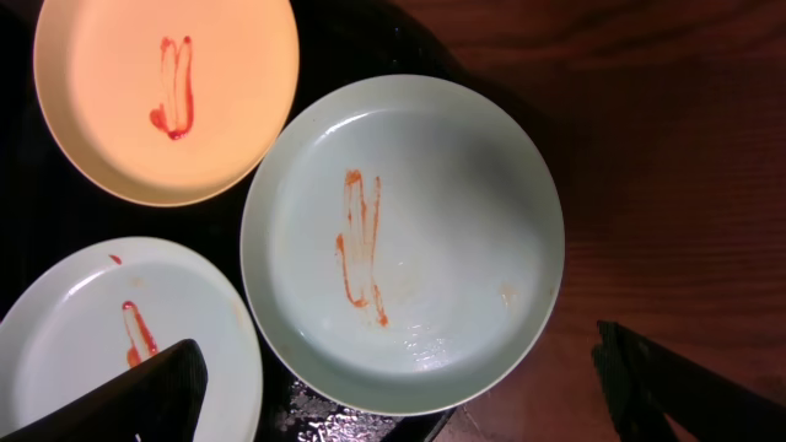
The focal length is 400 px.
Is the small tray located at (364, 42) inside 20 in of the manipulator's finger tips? yes
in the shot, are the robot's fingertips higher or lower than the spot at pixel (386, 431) higher
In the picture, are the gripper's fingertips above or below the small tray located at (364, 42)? below
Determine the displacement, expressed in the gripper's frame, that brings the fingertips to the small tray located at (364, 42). left 0.7 in, up 2.7 in and forward 8.2 in
